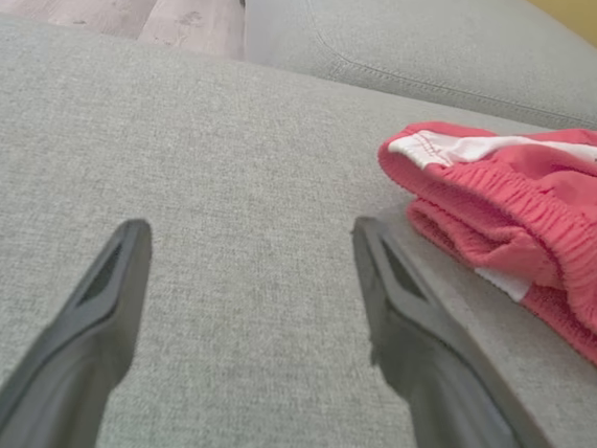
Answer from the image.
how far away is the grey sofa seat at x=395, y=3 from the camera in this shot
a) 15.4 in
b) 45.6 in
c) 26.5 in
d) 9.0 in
c
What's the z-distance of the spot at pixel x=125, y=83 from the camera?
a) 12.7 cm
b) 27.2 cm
b
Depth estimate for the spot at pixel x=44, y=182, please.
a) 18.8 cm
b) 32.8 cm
a
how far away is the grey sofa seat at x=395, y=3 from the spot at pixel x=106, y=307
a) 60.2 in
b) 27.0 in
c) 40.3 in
b
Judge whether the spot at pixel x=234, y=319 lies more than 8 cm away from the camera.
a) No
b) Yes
b
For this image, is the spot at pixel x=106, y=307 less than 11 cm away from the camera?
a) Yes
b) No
a
